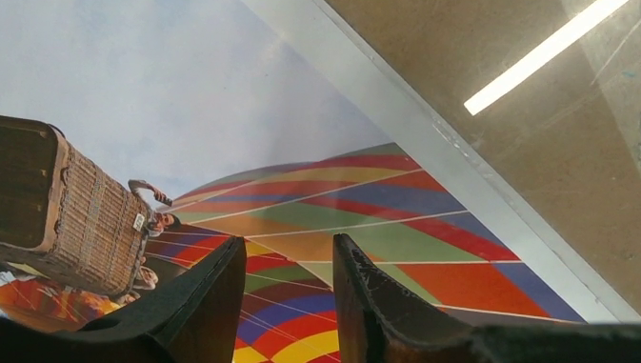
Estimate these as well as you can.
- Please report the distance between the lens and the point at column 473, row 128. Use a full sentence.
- The distance from the camera to the point at column 473, row 128 is 13.2 cm.
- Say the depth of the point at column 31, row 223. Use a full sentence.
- The point at column 31, row 223 lies at roughly 18.4 cm from the camera.
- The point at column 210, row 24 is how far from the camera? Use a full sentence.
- The scene depth at the point at column 210, row 24 is 12.5 cm.
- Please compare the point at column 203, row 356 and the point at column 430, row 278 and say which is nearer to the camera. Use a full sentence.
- Between the point at column 203, row 356 and the point at column 430, row 278, the lens is nearest to the point at column 203, row 356.
